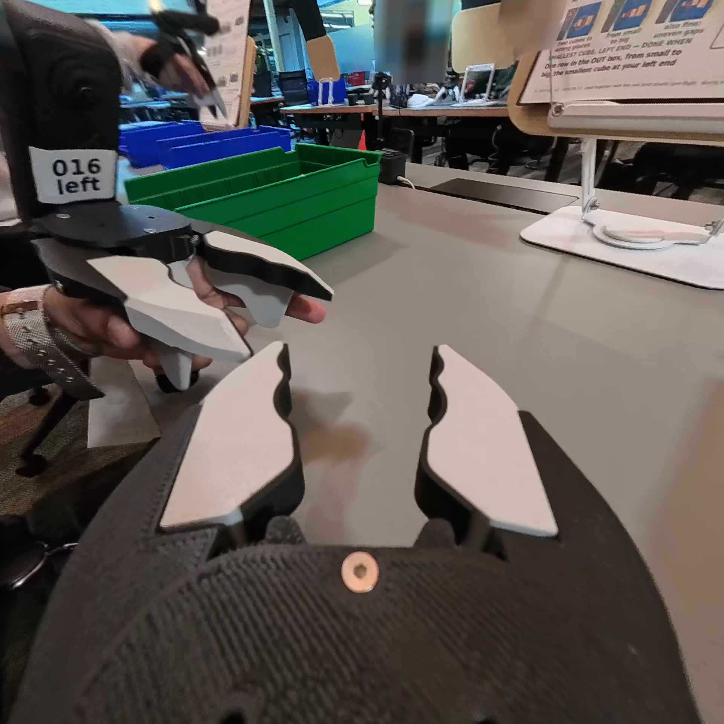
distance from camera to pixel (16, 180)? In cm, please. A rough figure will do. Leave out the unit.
16
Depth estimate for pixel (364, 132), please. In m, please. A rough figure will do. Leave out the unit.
2.51
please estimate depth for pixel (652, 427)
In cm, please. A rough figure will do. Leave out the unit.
20
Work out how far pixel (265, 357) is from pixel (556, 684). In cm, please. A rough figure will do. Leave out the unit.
11
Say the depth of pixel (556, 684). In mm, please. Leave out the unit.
40
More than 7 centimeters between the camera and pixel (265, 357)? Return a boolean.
True
